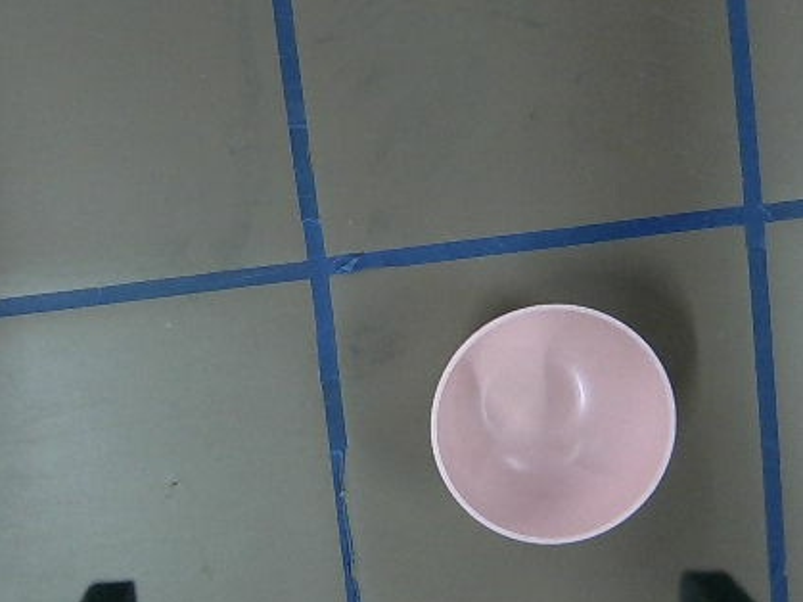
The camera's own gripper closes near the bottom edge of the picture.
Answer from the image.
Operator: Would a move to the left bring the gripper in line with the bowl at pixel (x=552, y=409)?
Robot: No
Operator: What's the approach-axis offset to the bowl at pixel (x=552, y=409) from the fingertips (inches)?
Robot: 12.7 in
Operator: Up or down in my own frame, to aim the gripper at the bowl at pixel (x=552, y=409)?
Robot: Down
